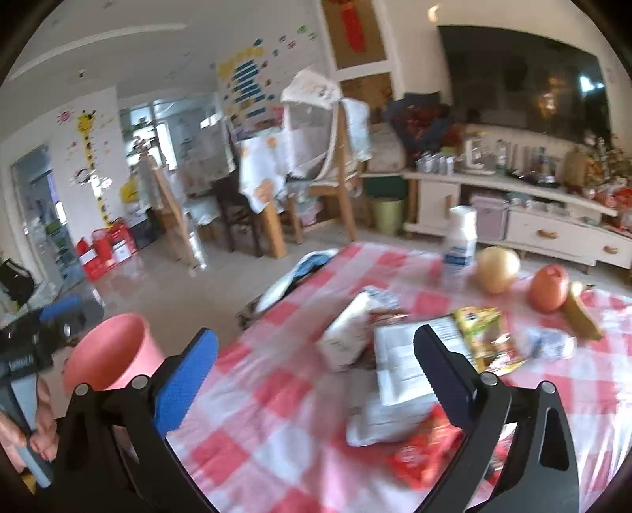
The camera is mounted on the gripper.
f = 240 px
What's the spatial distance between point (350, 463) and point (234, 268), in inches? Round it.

approximately 61 inches

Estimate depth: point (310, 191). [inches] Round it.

approximately 57 inches

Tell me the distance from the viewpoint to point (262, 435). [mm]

approximately 207 millimetres

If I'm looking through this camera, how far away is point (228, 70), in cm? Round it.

approximately 194 centimetres

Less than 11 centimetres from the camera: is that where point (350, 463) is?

no

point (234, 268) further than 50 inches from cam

yes

